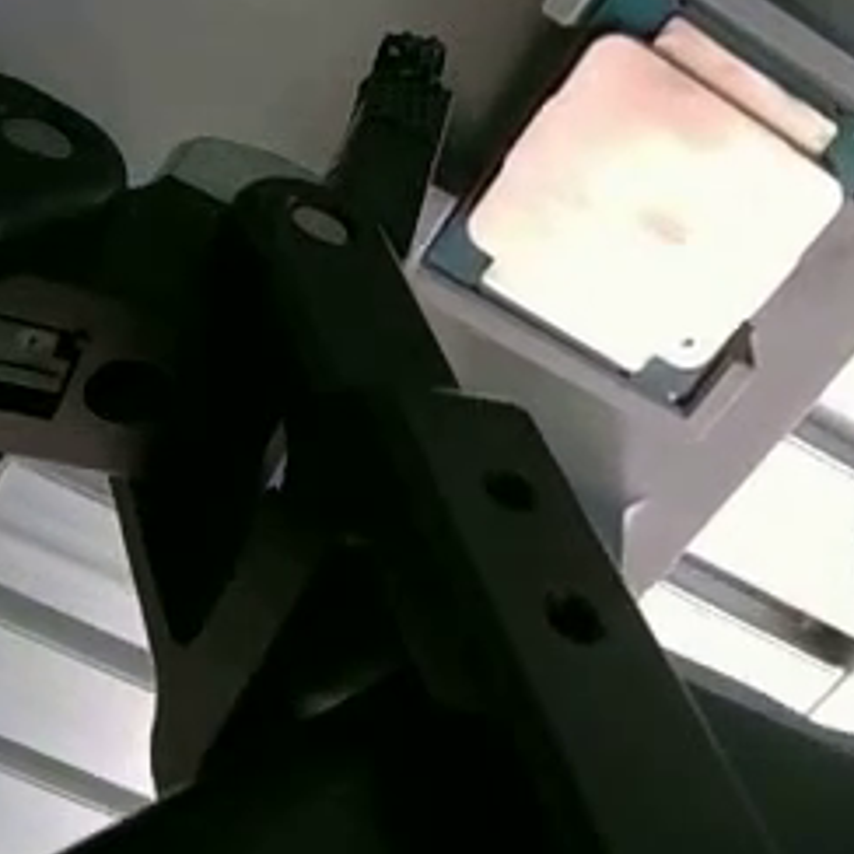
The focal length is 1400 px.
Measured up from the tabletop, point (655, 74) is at 18 millimeters.
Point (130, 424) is 112 millimeters above the tabletop.
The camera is 195 millimeters above the tabletop.
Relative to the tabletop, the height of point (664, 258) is 20 millimeters.
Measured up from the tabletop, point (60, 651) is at 0 millimeters.
